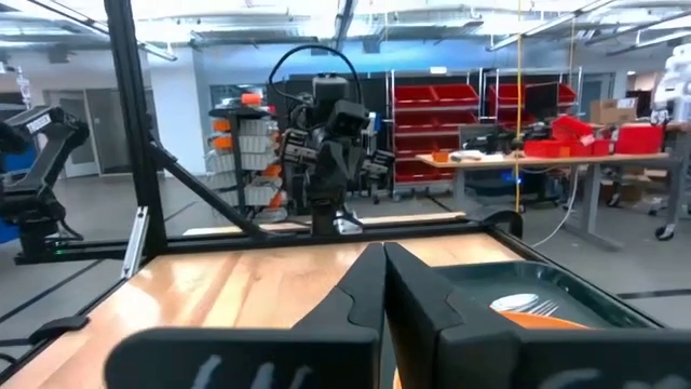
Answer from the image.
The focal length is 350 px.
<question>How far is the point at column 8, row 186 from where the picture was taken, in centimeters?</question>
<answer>~67.3 centimeters.</answer>
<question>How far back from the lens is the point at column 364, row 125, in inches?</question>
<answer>~21.8 inches.</answer>
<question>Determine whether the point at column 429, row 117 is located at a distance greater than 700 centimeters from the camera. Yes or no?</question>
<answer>No.</answer>
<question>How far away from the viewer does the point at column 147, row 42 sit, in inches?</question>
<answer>~205.6 inches.</answer>
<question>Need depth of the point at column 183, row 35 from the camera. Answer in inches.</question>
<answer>~206.6 inches.</answer>
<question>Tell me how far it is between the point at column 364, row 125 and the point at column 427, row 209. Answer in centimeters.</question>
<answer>~406.6 centimeters.</answer>
